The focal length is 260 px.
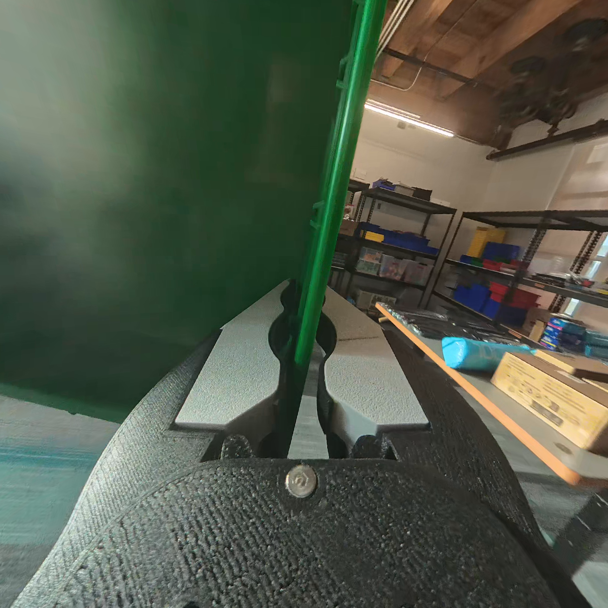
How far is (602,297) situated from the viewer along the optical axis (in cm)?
199.3

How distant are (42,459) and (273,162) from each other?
160.7 cm

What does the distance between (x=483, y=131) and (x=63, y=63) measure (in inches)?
206.79

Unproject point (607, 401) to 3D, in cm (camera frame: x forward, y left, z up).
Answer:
(67.7, -80.5, -25.8)

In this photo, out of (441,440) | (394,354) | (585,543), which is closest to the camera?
(441,440)

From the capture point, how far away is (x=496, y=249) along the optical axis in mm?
3356

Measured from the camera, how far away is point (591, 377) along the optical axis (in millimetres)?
846

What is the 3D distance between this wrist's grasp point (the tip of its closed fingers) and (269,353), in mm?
75

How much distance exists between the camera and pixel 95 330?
0.554 ft

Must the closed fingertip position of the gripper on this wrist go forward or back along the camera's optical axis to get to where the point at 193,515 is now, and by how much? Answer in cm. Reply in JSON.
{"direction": "back", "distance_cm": 10.8}

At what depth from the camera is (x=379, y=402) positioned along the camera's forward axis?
2.74 inches

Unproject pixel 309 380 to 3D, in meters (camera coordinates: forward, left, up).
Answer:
(2.074, -0.048, -0.624)

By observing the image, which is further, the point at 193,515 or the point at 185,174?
the point at 185,174

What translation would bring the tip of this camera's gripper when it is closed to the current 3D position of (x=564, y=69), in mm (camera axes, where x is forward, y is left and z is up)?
(2546, -2753, 2467)

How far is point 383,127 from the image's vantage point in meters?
3.710

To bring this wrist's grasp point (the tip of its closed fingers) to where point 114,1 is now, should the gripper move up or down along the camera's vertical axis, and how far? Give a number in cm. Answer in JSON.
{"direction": "up", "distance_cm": 14.3}

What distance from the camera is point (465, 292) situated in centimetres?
343.4

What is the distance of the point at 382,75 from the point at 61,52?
4523 millimetres

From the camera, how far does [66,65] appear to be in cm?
13.6

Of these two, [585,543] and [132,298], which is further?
[585,543]

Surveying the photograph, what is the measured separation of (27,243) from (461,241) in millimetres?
5131

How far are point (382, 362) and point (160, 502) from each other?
0.065 metres

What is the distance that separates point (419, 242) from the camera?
12.742 feet

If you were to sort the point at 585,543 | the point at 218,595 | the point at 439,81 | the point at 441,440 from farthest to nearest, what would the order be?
the point at 439,81
the point at 585,543
the point at 441,440
the point at 218,595

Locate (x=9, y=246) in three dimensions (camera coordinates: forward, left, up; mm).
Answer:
(155, 179, 35)

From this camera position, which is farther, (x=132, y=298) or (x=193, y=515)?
(x=132, y=298)

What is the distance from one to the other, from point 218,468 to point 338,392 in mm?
35
